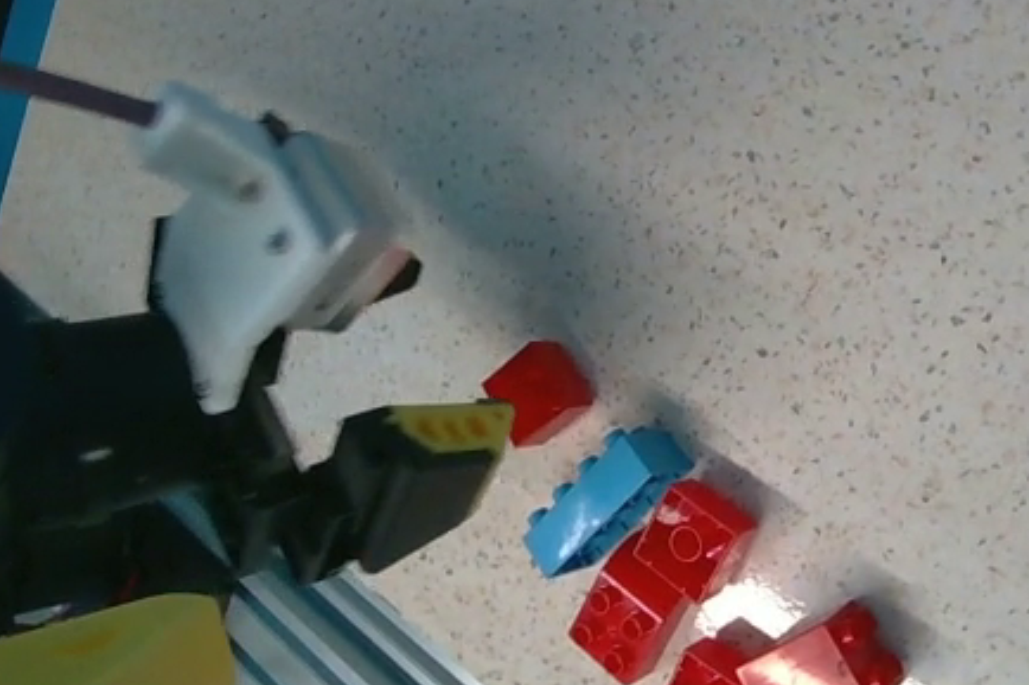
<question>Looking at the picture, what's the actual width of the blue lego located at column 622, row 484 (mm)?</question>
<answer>approximately 29 mm</answer>
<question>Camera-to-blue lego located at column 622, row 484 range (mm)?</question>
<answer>approximately 337 mm</answer>
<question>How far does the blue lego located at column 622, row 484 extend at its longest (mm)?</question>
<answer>approximately 70 mm</answer>
